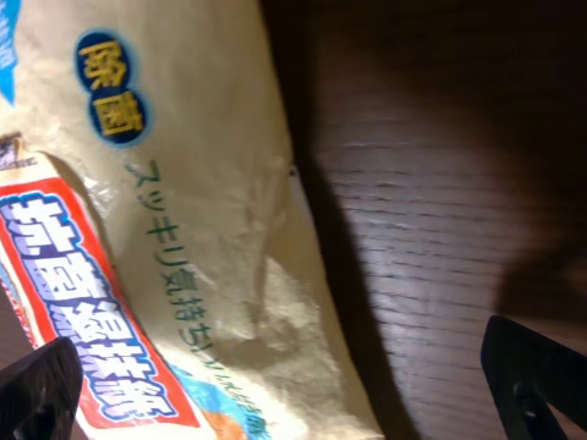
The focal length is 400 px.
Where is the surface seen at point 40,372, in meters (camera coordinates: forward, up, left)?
(0.076, -0.031, 0.051)

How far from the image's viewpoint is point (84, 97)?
0.244ft

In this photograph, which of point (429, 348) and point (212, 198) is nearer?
point (212, 198)

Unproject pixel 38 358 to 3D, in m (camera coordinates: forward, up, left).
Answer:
(0.077, -0.028, 0.052)

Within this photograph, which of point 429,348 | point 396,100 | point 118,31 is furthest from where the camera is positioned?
point 429,348

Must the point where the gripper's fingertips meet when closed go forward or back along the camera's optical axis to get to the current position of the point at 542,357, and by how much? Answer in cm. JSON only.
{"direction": "back", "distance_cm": 1.7}

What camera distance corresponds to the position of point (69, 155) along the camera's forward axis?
81 millimetres

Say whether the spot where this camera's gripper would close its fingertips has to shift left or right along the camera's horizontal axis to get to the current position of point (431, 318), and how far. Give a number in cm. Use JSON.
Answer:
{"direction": "right", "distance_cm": 4.5}

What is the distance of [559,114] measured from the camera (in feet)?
0.286

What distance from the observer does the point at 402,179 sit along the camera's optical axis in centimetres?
10.4

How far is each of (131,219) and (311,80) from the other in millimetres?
56

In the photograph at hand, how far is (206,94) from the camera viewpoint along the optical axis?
0.251ft

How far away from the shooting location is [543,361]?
0.253ft

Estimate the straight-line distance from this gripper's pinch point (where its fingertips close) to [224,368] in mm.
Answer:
11

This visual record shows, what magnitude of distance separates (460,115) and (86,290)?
10.0 centimetres

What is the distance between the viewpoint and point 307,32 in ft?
0.322

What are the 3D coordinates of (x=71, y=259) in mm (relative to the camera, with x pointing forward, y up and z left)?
(93, -10, 54)

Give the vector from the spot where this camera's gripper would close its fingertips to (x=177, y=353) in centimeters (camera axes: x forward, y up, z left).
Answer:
(0.2, 0.1, 2.3)

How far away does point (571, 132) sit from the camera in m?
0.088

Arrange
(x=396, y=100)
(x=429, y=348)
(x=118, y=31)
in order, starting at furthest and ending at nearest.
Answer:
1. (x=429, y=348)
2. (x=396, y=100)
3. (x=118, y=31)

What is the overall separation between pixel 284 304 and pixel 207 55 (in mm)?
58

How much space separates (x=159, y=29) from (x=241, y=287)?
0.056 m

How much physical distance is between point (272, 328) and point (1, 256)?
0.256 ft

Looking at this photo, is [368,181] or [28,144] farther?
[368,181]

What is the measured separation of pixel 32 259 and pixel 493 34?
121 millimetres

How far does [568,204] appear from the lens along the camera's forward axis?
93mm
